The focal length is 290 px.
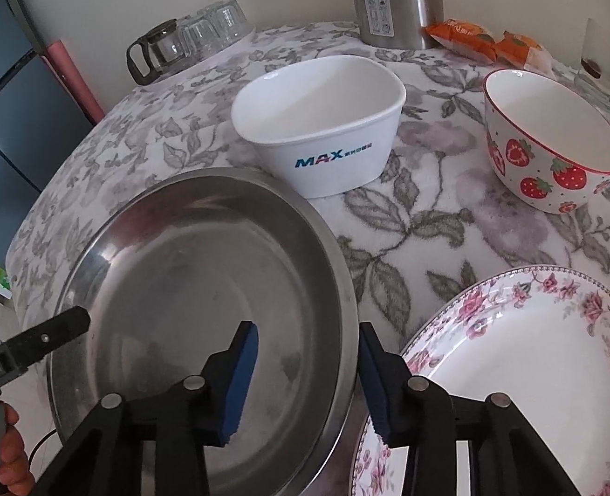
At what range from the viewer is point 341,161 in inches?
6.23

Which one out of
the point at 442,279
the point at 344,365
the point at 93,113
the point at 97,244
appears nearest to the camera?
the point at 344,365

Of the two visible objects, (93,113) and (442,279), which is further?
(93,113)

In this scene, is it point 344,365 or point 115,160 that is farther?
point 115,160

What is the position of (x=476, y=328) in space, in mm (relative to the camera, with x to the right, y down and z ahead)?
(84, 39, 119)

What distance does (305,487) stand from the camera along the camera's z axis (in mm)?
81

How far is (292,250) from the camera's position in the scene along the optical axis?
164 millimetres

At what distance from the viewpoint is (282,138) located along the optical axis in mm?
139

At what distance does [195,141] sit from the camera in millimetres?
277

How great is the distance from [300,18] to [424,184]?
51.1cm

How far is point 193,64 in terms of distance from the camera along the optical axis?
1.423ft

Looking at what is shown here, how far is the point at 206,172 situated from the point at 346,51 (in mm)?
282

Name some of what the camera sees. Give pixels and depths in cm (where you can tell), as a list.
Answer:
- pink-flowered plate (530, 367): 10.4 cm
- strawberry-patterned bowl (549, 143)
- white bowl marked MAX (321, 124)
- wide steel basin (203, 274): 18.6 cm

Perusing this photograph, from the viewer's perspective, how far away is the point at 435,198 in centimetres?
17.3

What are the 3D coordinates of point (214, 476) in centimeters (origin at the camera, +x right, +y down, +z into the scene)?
(-5.0, 12.6, 11.5)

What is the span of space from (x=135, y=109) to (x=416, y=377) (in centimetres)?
56.5

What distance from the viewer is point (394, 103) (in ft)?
0.447

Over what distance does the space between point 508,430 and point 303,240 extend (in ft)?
0.418
